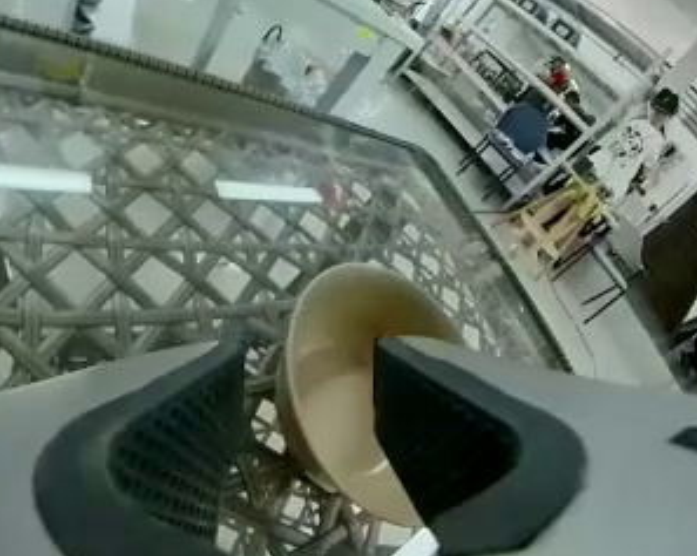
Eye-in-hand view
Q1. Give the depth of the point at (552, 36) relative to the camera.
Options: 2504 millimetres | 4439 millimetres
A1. 2504 millimetres

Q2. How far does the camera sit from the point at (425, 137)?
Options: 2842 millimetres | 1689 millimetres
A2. 2842 millimetres

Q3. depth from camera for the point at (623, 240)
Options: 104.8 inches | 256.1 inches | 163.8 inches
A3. 104.8 inches

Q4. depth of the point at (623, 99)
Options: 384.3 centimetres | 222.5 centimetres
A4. 222.5 centimetres

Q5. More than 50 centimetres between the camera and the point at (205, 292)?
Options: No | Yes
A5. No

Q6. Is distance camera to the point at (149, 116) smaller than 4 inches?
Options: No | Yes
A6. No

